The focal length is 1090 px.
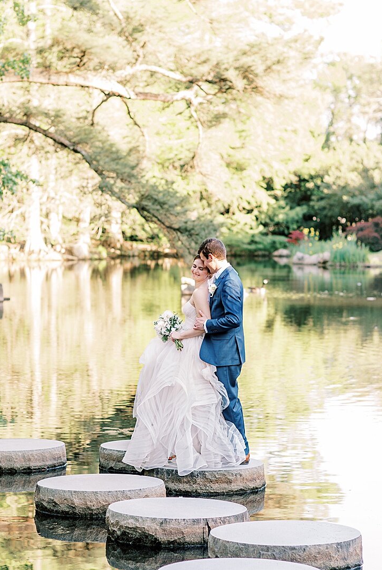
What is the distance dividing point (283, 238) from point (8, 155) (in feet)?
75.0

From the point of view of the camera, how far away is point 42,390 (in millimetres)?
13553

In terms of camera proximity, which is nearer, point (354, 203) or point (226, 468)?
point (226, 468)

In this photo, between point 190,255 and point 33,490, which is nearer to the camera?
point 33,490

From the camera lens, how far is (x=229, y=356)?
8387mm

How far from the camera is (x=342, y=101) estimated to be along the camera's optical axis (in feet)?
263

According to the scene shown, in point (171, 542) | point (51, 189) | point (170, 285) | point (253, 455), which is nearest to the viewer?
point (171, 542)

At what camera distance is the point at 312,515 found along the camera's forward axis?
762 centimetres

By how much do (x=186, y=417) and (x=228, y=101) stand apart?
69.6 ft

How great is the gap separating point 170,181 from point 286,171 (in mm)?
32826

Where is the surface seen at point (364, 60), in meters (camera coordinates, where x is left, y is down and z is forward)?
(-12.37, -16.01, 78.76)

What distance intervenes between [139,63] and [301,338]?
37.8 ft

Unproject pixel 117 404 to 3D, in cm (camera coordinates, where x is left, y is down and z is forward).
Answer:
(85, 138, 1255)

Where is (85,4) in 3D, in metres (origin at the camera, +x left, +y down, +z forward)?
(2.50, -6.61, 25.91)

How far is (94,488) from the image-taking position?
24.7ft

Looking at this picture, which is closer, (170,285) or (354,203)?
(170,285)

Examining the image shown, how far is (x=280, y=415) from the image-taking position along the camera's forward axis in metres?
12.0

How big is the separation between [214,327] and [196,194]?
36.4 meters

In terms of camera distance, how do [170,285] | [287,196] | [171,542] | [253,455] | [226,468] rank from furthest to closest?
[287,196], [170,285], [253,455], [226,468], [171,542]

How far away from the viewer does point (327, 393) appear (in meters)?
13.6

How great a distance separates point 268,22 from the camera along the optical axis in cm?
3310

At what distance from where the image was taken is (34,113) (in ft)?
84.1

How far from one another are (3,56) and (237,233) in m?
31.7
